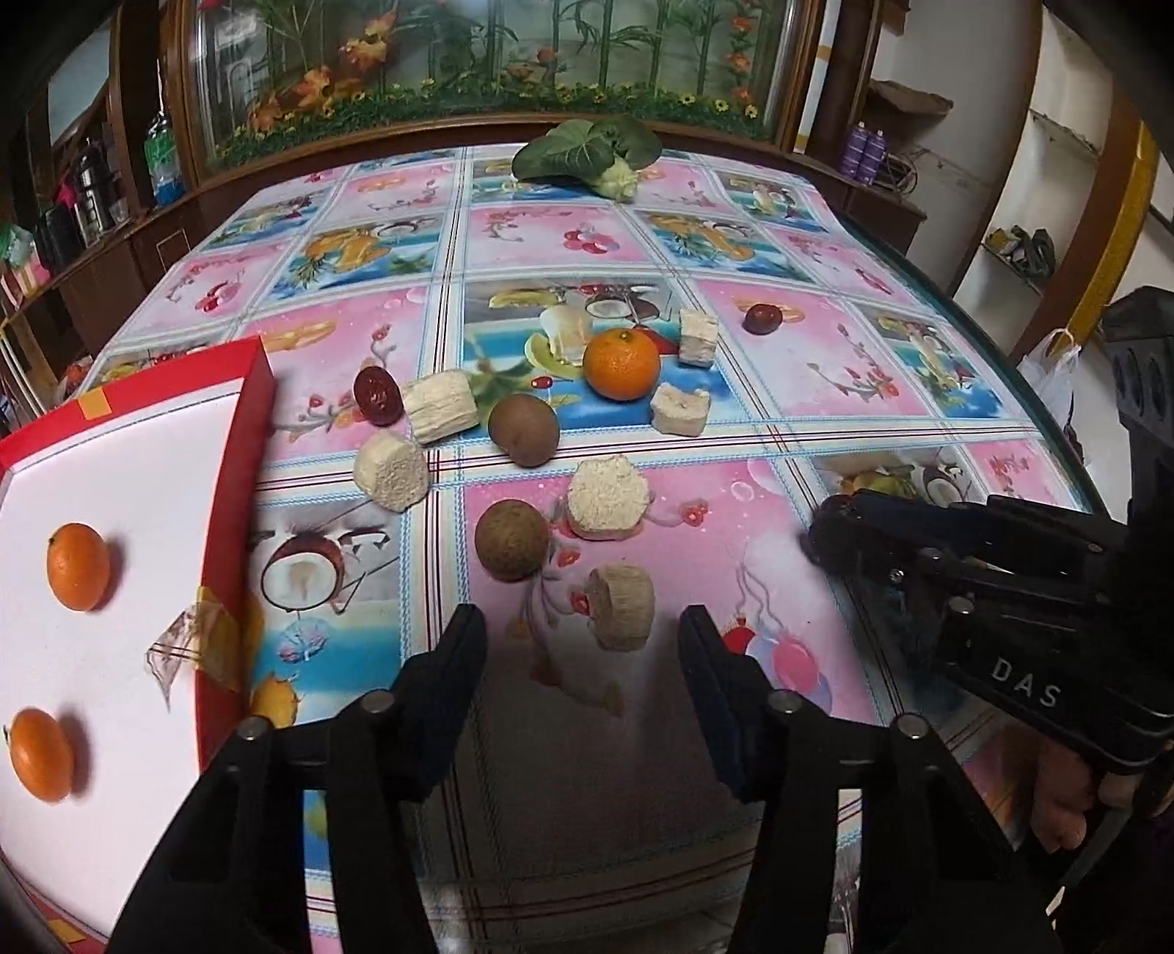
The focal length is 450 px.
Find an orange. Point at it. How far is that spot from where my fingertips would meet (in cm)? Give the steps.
Where the fingertips would meet: pixel (581, 614), depth ≈ 13.1 cm
Orange: pixel (621, 359), depth ≈ 17.2 cm
Forward = object depth − fingertip depth = 17.2 − 13.1 = 4.1 cm
Right of the fingertips ≈ 1.6 cm
Down from the fingertips ≈ -8.9 cm
Straight-line distance = √(forward² + right² + down²) = √(4.1² + 1.6² + (-8.9)²) = 9.9 cm
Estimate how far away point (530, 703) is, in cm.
11.6
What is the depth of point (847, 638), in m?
0.133
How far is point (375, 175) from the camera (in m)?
0.376
